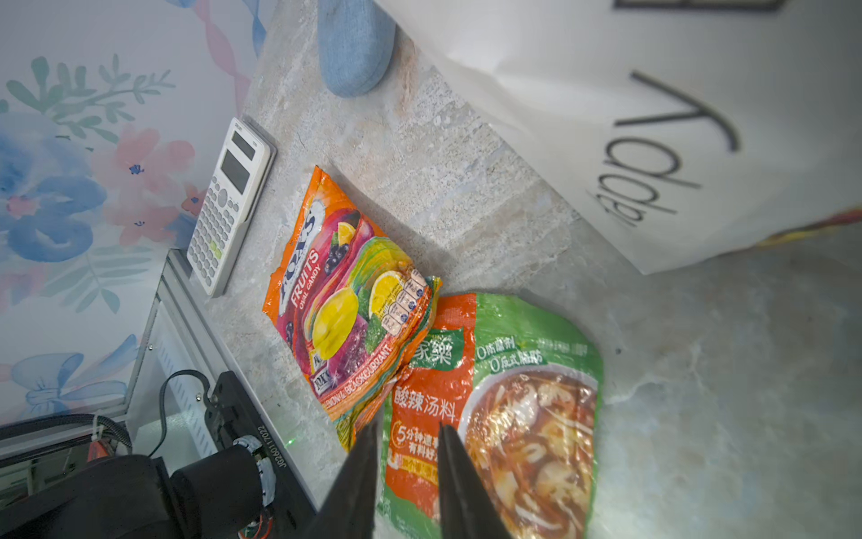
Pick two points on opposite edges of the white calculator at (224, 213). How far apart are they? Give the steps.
Real span ≈ 16.5 cm
Edges: (199, 280), (255, 133)
Apparent span = √((255 - 199)² + (280 - 133)²) = 157 px
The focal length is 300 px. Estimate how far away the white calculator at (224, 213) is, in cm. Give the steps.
Distance = focal length · real span / apparent span = 300 · 16.5 / 157 = 31.5 cm
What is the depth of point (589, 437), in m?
0.14
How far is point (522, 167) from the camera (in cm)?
17.0
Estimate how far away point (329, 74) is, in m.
0.22
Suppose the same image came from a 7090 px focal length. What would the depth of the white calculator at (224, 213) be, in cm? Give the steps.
Distance = focal length · real span / apparent span = 7090 · 16.5 / 157 = 745.1 cm
